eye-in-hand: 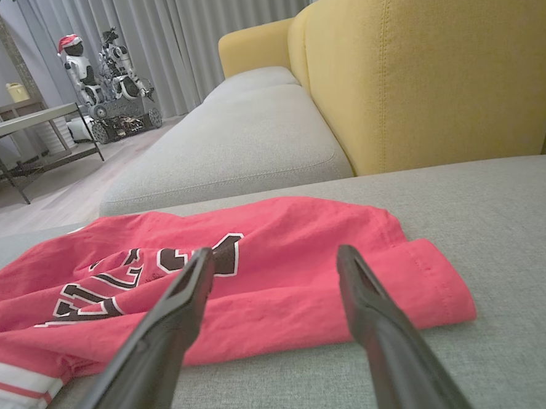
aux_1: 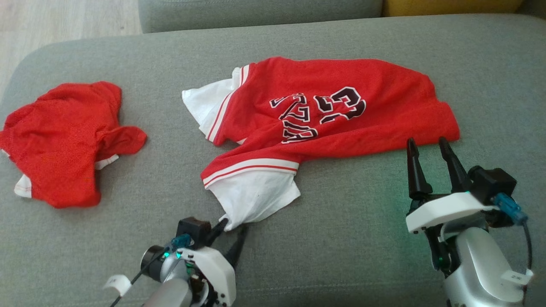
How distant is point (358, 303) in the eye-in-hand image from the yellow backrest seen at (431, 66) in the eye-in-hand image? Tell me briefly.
19.4 inches or so.
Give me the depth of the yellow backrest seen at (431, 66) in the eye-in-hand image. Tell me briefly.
About 18.2 inches.
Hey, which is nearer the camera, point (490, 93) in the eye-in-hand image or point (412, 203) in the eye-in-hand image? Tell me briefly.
Point (412, 203) in the eye-in-hand image is nearer.
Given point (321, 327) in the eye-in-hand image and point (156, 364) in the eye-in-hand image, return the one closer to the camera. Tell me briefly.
Point (156, 364) in the eye-in-hand image is nearer.
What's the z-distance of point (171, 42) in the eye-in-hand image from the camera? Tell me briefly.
It's about 133.2 inches away.
